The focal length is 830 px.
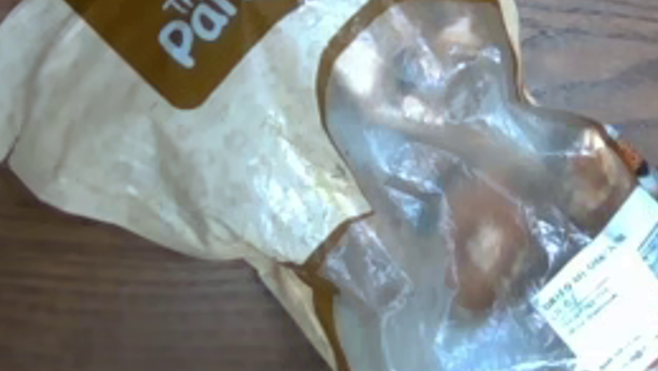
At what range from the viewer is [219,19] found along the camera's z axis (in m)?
0.208

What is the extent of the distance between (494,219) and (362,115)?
1.87 inches

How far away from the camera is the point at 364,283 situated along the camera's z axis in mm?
213

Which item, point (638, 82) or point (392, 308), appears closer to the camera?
point (392, 308)

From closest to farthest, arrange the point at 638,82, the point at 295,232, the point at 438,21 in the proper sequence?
1. the point at 295,232
2. the point at 438,21
3. the point at 638,82

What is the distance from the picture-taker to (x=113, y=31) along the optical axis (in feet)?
0.711

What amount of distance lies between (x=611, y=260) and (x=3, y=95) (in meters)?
0.170

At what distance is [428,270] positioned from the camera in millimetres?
224

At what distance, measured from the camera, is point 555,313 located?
0.730ft

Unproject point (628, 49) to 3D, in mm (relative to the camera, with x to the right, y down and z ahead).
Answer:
(97, -44, 263)

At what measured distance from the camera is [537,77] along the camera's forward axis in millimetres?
261

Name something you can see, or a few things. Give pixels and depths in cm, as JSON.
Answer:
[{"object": "crinkled bag", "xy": [229, 31], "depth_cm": 20.6}]

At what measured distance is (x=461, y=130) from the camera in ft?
0.766

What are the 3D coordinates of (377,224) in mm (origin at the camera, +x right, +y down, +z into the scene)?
(13, 10, 215)

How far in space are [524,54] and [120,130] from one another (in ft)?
0.415

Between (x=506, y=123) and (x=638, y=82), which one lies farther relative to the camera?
(x=638, y=82)

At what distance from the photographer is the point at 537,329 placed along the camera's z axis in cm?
22.3

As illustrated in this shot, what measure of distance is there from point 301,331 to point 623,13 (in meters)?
0.144
